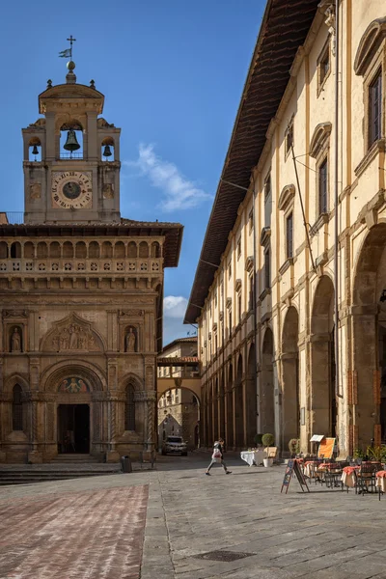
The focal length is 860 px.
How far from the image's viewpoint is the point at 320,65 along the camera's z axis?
2489cm

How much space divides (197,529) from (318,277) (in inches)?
514

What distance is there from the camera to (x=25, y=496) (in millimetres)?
23703

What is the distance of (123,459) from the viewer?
34.0 metres

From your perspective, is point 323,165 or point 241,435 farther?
point 241,435

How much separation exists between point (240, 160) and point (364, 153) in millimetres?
18303

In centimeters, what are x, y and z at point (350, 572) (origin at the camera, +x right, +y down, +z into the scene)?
(159, 286, 869)

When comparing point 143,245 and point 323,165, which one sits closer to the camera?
point 323,165

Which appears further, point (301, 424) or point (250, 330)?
point (250, 330)

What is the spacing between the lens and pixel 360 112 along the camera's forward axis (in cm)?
2023

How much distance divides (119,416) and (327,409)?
1653 centimetres

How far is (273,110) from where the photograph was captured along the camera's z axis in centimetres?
3225

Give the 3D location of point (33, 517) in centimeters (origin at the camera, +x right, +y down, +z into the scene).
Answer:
(-314, 449, 1695)

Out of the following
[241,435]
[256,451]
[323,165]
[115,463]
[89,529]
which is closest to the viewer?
[89,529]

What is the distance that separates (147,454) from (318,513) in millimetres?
27343

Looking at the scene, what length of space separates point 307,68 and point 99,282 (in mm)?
18403

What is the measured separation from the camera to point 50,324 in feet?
137

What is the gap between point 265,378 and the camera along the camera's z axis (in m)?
37.1

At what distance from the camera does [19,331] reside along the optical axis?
4175 centimetres

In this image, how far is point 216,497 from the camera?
19078 mm

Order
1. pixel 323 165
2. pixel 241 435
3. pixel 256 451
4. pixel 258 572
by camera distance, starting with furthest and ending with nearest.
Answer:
pixel 241 435 > pixel 256 451 > pixel 323 165 > pixel 258 572

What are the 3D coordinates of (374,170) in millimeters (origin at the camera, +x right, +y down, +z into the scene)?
(3935, -2578, 18625)

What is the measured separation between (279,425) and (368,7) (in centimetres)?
1743
